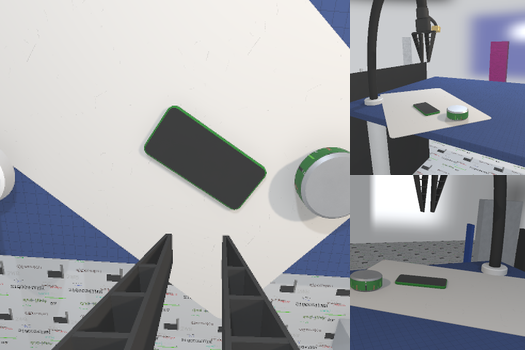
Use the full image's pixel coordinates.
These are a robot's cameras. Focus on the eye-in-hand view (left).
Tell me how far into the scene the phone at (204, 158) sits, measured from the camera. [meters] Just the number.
0.336

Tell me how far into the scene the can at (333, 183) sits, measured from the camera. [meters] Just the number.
0.296

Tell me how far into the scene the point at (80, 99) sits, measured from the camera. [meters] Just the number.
0.341

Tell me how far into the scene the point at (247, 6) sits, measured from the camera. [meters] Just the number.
0.281

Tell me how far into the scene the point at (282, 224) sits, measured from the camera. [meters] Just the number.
0.360

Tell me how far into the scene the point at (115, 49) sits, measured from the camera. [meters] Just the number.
0.316

